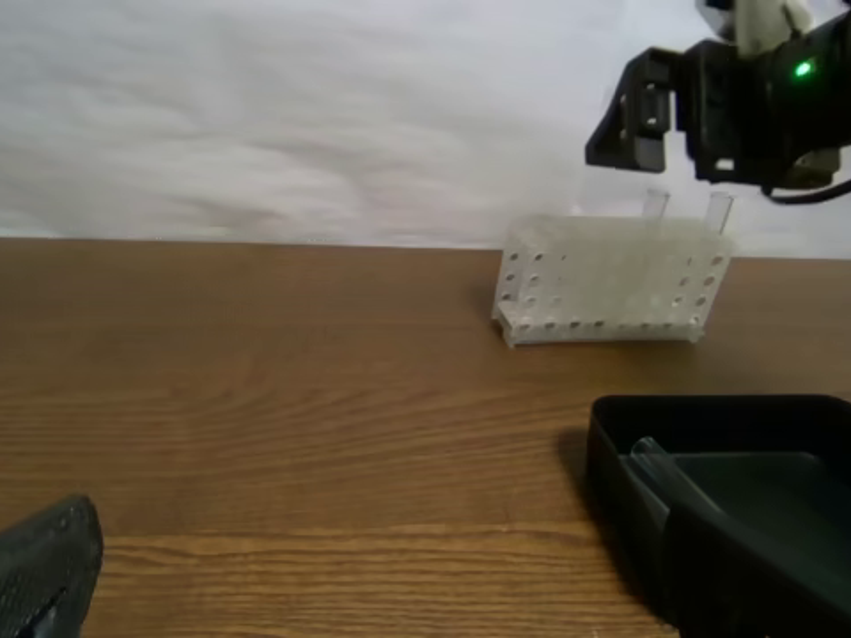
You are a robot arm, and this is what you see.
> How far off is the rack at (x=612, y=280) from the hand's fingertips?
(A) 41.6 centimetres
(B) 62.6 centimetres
A
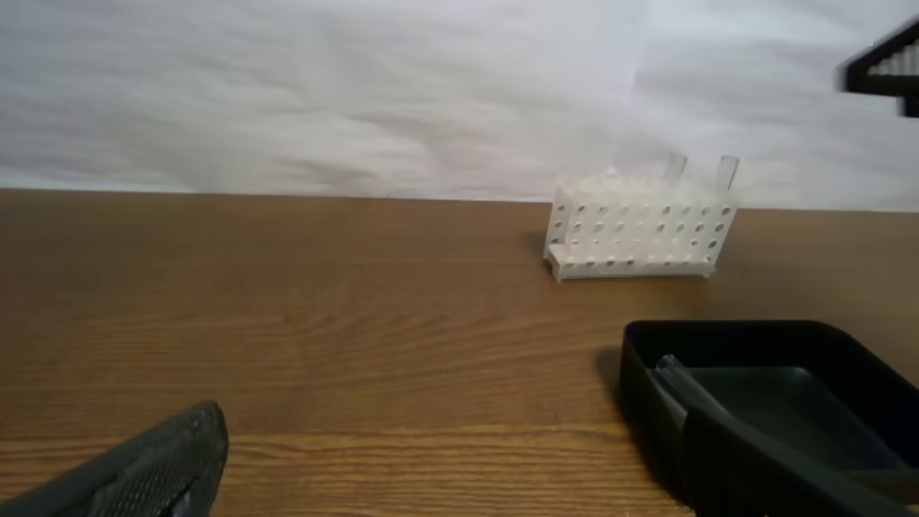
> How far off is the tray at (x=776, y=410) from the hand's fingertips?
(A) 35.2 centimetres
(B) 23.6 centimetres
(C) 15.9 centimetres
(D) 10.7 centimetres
A
